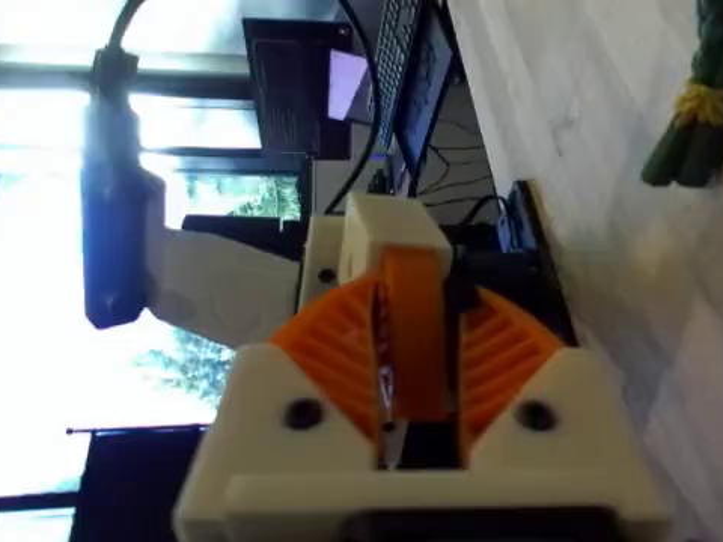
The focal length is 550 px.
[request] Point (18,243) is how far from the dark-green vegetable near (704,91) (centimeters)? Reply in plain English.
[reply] The distance is about 373.5 cm.
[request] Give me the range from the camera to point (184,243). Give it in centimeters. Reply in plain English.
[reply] That's 31.5 cm.
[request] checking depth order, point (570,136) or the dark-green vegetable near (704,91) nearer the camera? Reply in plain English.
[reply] The closer one is the dark-green vegetable near (704,91).
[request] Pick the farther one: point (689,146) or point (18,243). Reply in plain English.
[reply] Point (18,243) is farther.
